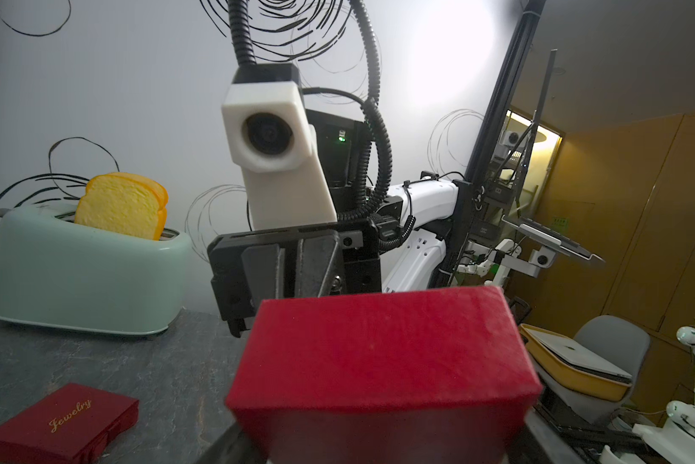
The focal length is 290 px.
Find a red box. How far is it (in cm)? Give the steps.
Pixel: (385, 390)
Endpoints: (226, 403), (539, 383)
Apparent size = sqrt((539 - 226)^2 + (403 - 383)^2) = 314 px
Actual size ≈ 7.3 cm
Depth = focal length * actual size / apparent size = 290 * 7.3 / 314 = 6.7 cm
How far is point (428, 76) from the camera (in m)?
0.677
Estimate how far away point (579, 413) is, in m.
0.898
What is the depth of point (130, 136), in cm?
57.5
